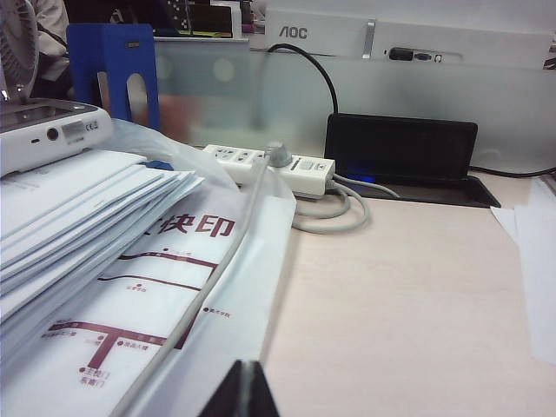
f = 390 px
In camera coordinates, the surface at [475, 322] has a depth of 34.4 cm.
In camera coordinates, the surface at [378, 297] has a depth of 36.7 cm.
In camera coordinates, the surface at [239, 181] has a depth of 54.2 cm.
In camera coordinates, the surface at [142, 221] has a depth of 36.0 cm.
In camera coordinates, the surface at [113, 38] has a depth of 51.3 cm.
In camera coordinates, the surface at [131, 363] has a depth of 25.7 cm.
